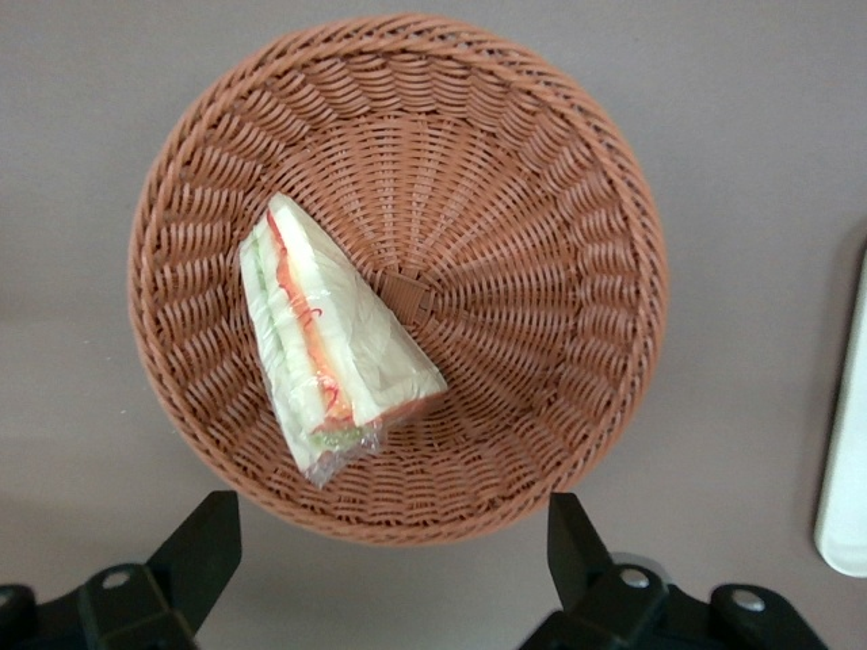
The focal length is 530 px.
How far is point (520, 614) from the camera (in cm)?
40.2
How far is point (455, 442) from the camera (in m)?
0.351
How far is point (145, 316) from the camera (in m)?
0.284
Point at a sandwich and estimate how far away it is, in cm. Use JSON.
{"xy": [332, 340], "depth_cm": 23.9}
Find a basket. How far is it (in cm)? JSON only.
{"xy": [542, 203], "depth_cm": 31.1}
